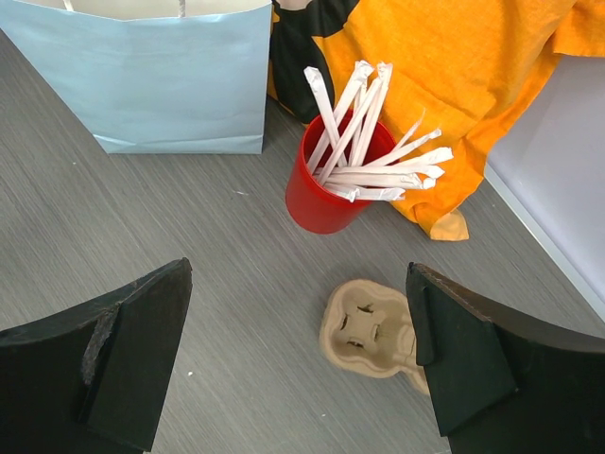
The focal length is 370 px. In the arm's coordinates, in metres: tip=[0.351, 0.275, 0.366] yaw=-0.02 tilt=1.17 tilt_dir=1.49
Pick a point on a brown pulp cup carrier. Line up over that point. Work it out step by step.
Brown pulp cup carrier: at (366, 336)
Going straight down, the gripper lands at: (258, 315)
Error right in the picture: about 0.137 m
Error up in the picture: about -0.024 m
Picture right, in the arm's axes = (cos(yaw), sin(yaw)) = (cos(-0.02), sin(-0.02)) = (1.000, -0.020)
Picture up, in the arm's axes = (-sin(yaw), cos(yaw)) = (0.020, 1.000)
Move = error right * picture right + error up * picture up = 0.137 * (1.000, -0.020) + (-0.024) * (0.020, 1.000) = (0.137, -0.027) m
Target = tip + move = (0.351, 0.275) + (0.137, -0.027) = (0.488, 0.248) m
Length of the move = sqrt(0.137^2 + (-0.027)^2) = 0.140 m
Lined up before moving (within 0.02 m)? 0.140 >= 0.02, so no
